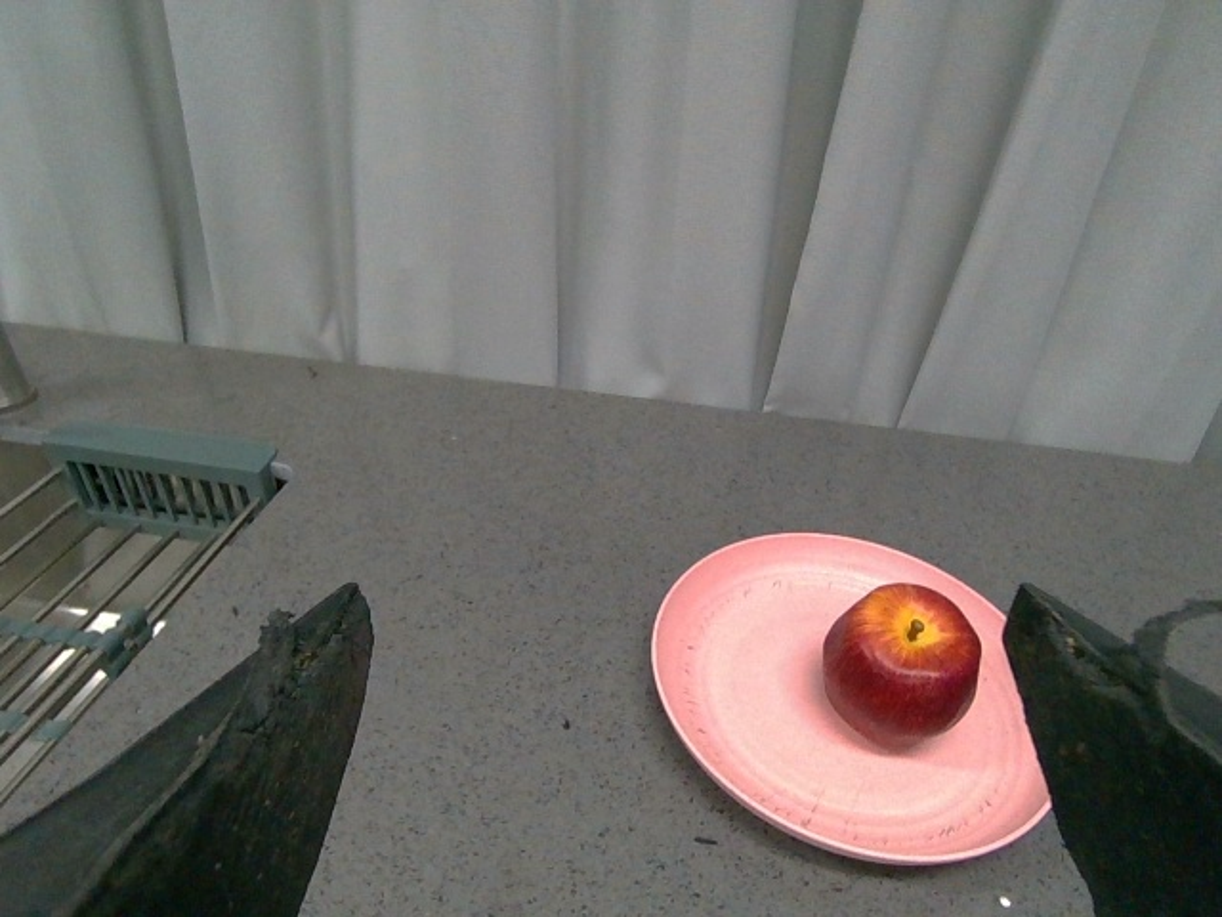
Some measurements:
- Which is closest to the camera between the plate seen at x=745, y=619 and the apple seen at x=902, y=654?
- The apple.
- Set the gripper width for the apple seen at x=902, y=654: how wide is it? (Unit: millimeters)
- 82 millimeters.
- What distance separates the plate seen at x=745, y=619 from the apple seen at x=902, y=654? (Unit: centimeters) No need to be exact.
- 12 centimeters.
